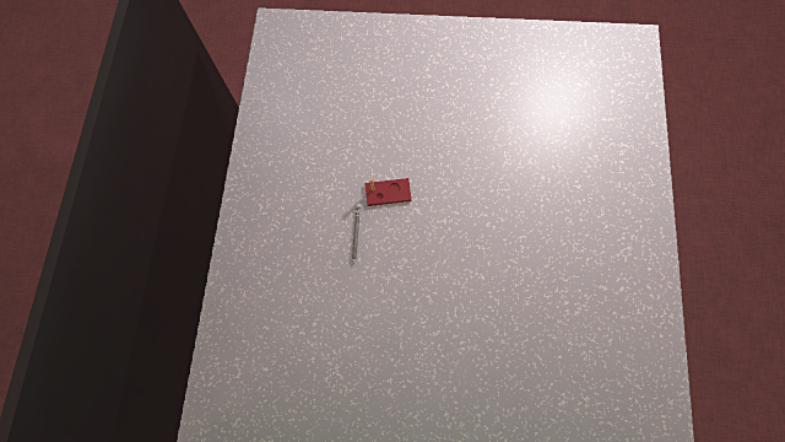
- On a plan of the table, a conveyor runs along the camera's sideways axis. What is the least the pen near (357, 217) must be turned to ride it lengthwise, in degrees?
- ~87°
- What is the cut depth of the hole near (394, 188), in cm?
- ~0.4 cm
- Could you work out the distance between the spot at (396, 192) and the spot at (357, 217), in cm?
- ~9.2 cm
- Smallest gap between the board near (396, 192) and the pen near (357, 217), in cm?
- ~1.2 cm
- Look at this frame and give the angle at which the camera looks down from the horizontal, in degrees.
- ~71°
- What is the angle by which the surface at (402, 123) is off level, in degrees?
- ~0°
